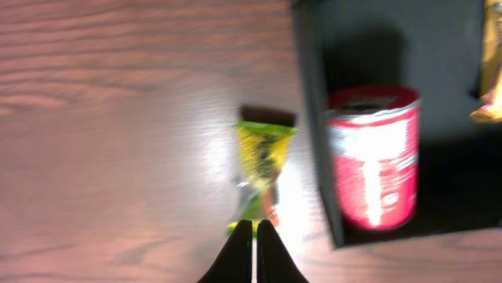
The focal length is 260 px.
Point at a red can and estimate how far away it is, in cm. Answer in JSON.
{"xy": [373, 111], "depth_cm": 16.5}
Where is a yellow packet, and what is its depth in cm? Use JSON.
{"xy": [487, 114], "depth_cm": 19.7}
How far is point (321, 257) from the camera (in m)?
0.314
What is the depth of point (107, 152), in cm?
26.9
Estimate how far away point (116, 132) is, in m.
0.258
